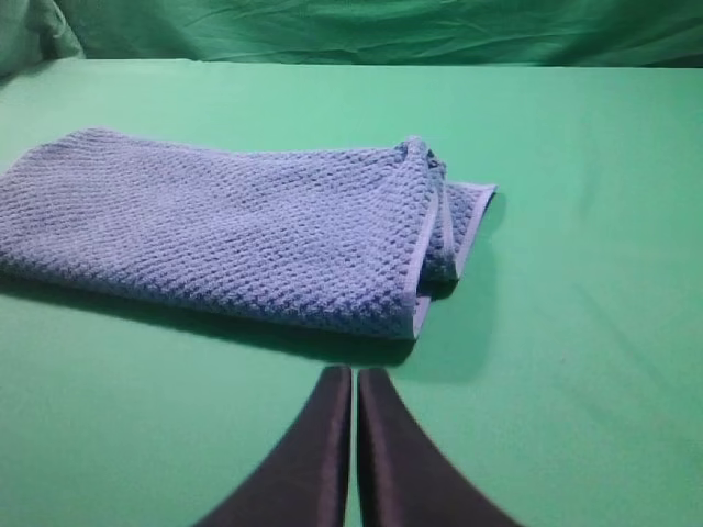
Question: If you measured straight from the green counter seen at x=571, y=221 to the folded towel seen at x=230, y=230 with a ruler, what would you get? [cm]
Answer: 23.2 centimeters

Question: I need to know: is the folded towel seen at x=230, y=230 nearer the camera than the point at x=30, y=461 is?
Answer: no

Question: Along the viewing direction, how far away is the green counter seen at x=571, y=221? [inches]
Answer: 18.0 inches

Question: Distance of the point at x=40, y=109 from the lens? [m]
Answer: 0.831 meters

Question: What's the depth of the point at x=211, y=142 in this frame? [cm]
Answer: 68.4 centimeters

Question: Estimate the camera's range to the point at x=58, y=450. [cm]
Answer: 34.4 centimeters

